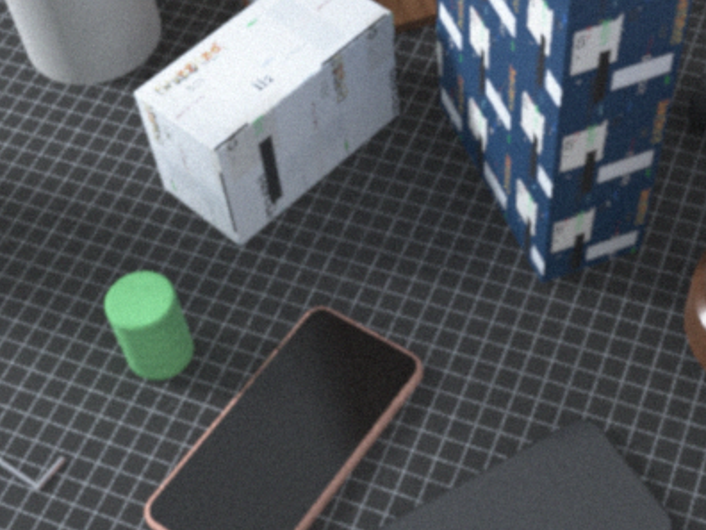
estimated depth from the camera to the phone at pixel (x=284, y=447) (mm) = 571
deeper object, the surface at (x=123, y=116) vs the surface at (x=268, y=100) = surface at (x=123, y=116)
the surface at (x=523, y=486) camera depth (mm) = 549
